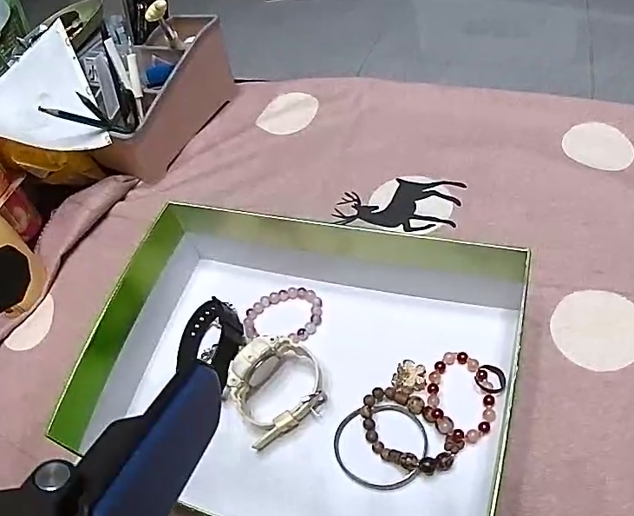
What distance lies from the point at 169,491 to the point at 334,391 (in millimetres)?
280

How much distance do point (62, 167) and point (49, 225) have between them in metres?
0.063

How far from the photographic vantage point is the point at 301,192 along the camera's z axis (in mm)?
498

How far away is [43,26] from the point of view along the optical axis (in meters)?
0.603

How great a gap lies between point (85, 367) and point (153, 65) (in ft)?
1.194

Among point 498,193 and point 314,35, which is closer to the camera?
point 498,193

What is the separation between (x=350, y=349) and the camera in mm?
386

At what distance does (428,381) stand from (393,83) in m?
0.351

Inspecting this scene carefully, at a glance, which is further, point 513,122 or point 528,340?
point 513,122

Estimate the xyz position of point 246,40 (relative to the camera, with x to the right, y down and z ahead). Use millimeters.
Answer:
(-251, -683, 1616)

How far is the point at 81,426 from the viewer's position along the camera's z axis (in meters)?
0.342

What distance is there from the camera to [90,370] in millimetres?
350

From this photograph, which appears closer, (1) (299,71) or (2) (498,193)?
(2) (498,193)

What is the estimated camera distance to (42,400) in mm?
415

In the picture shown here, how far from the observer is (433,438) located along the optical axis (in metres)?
0.331

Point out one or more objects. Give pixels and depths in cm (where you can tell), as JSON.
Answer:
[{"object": "green-rimmed box", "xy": [504, 407]}, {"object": "cream watch", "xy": [277, 382], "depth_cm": 38.3}, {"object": "black watch", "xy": [202, 329], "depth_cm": 39.9}, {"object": "pink bead bracelet", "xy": [284, 311]}, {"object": "silver bangle", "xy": [342, 465]}]

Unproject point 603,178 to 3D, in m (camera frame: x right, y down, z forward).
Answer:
(0.258, -0.070, 0.431)

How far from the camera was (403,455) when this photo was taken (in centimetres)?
31.9
